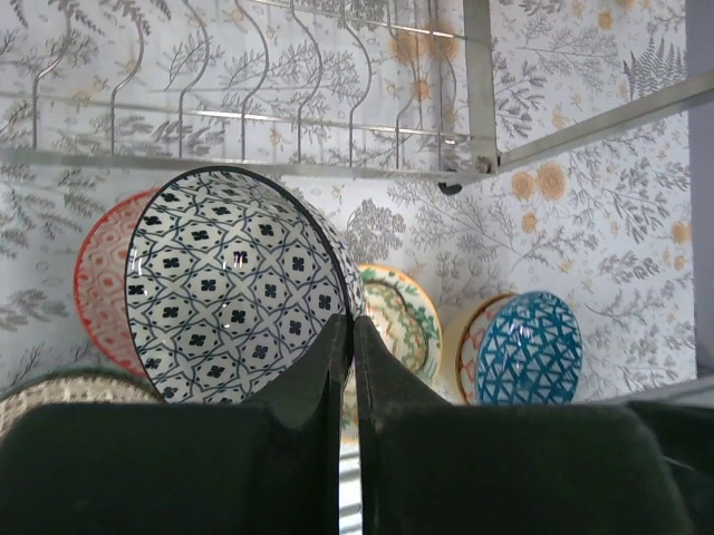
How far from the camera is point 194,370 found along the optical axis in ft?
0.641

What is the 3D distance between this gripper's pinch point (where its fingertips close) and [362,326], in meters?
0.015

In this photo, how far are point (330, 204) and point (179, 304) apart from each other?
18.3 cm

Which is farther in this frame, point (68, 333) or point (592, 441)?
point (68, 333)

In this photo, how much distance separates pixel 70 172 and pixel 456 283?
0.317 meters

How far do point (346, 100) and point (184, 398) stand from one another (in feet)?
0.897

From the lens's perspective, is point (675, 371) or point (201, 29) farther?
point (675, 371)

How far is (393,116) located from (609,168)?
0.918 ft

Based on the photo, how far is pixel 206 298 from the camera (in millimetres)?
202

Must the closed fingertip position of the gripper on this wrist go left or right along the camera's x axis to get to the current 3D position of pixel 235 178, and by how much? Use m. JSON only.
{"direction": "left", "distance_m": 0.045}

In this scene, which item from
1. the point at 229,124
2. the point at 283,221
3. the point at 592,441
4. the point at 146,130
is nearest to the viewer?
the point at 592,441

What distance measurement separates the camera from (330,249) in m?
0.156

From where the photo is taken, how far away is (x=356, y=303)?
0.154m

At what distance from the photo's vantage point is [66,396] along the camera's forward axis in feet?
0.731

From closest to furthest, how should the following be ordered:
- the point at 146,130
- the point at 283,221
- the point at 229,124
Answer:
the point at 283,221 < the point at 146,130 < the point at 229,124

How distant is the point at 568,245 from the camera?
1.521 feet

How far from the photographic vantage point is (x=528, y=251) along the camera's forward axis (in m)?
0.441

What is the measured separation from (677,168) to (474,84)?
1.207 ft

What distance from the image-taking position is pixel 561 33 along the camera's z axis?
464 mm

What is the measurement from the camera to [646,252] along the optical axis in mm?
515

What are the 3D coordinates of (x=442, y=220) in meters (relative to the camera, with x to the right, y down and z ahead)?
(0.076, -0.049, 0.400)

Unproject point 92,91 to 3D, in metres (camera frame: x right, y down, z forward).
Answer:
(-0.182, -0.123, 0.290)

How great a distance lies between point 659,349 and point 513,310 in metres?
0.291

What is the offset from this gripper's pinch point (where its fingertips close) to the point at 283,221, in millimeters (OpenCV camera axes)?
(-29, -41, 37)

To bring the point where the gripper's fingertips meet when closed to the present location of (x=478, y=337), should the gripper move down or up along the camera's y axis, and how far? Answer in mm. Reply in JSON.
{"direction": "down", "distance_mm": 28}

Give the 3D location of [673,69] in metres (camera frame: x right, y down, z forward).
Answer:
(0.394, -0.256, 0.539)
